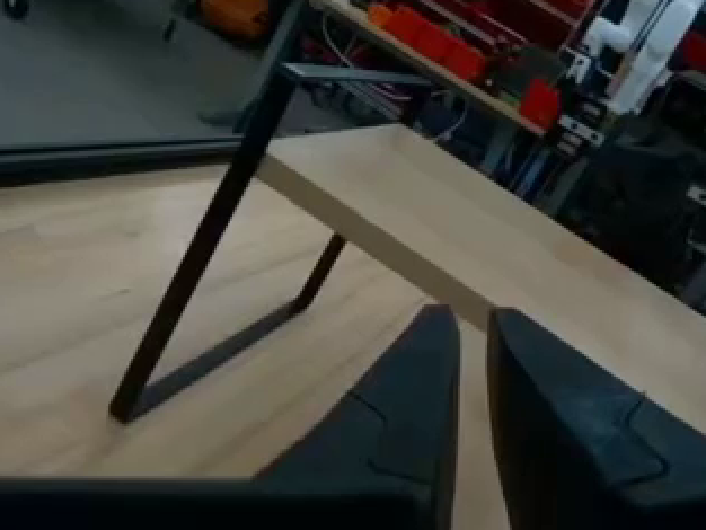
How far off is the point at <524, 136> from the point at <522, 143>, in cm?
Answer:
Just about 4.8cm.
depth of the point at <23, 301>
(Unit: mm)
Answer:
Approximately 388mm.
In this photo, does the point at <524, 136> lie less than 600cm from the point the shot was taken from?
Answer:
yes
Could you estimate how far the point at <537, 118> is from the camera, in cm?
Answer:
The camera is 273.5cm from the point at <537, 118>.
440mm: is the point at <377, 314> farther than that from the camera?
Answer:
yes
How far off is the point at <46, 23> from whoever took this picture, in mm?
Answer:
Depth: 3457mm.
